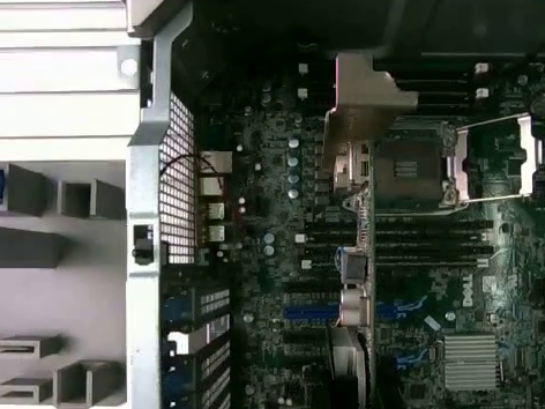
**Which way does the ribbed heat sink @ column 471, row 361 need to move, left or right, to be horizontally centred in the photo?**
left

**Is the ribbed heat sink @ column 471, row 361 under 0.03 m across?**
no

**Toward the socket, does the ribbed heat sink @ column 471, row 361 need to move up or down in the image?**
up

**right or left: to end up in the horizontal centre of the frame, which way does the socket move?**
left

